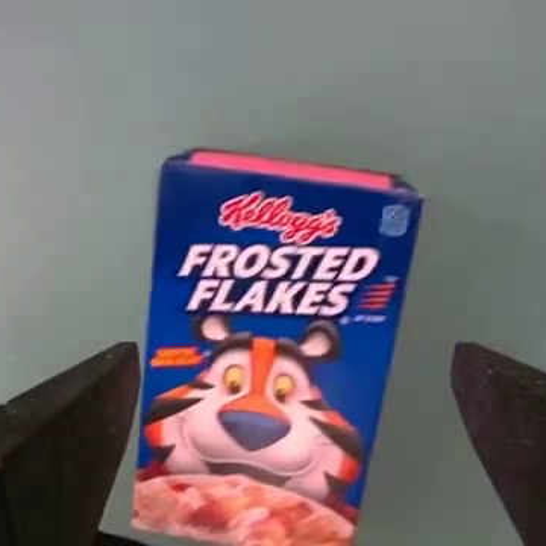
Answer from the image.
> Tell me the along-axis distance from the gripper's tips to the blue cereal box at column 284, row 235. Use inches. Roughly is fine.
~1 inch
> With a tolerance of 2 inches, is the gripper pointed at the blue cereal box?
yes
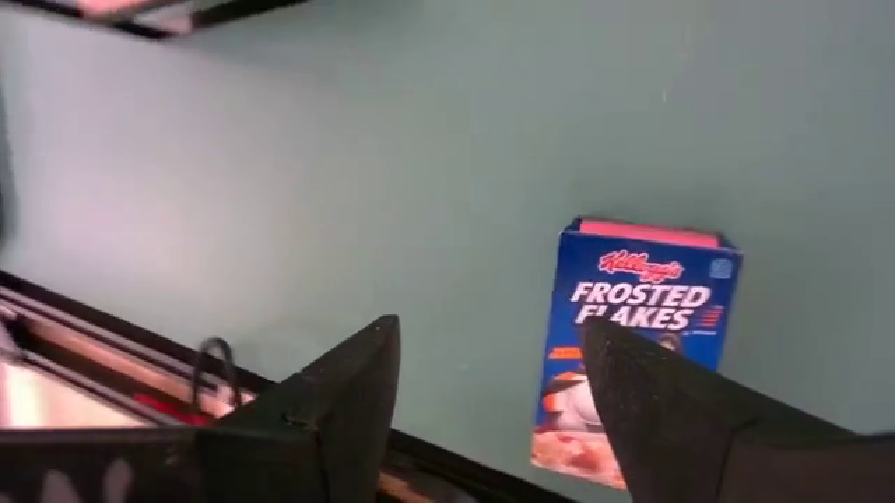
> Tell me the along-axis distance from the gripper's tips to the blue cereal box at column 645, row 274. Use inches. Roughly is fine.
~3 inches
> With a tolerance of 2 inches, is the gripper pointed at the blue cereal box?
no
